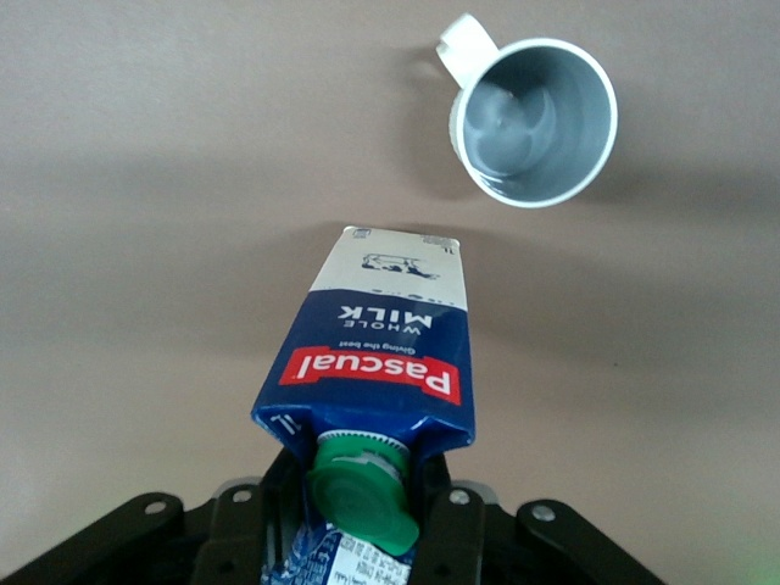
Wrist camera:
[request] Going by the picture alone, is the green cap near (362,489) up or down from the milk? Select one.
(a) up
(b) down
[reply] b
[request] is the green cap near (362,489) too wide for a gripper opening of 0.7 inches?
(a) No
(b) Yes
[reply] b
